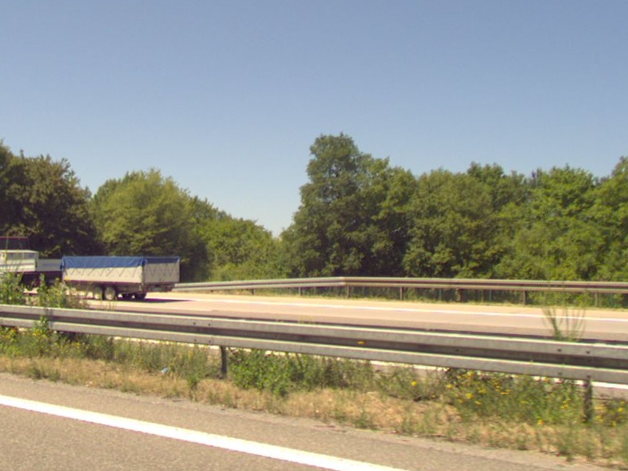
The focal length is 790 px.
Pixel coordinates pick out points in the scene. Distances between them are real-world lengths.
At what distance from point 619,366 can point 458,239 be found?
56.8m

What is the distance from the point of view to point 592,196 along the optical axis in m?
66.8

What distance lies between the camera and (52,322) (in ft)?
34.5

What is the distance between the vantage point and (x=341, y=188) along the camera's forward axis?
2503 inches

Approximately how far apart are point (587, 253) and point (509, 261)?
511 cm

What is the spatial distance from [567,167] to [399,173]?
530 inches

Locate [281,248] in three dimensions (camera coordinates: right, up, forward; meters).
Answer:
(-3.03, -1.10, 70.53)

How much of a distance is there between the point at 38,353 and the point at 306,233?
179ft

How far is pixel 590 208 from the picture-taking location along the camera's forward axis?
63599 millimetres

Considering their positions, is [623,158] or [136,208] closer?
[623,158]

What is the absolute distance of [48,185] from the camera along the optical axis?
2528 inches

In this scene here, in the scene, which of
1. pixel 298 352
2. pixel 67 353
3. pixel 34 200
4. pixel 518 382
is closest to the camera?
pixel 518 382

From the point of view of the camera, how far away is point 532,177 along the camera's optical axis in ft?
232

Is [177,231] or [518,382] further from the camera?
[177,231]

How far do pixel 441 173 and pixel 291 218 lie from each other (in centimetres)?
1476

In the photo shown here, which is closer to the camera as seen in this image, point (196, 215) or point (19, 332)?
point (19, 332)

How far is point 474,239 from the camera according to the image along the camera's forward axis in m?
61.8

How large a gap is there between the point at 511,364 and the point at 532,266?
54.8m

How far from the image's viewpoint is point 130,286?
25729 millimetres

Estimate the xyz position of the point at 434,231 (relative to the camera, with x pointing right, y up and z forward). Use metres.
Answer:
(8.56, 0.22, 61.71)

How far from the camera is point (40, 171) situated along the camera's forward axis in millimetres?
65903

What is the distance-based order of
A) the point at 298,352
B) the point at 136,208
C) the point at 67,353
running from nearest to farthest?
the point at 298,352, the point at 67,353, the point at 136,208

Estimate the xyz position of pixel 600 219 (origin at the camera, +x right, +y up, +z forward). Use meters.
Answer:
(19.52, 1.07, 60.78)
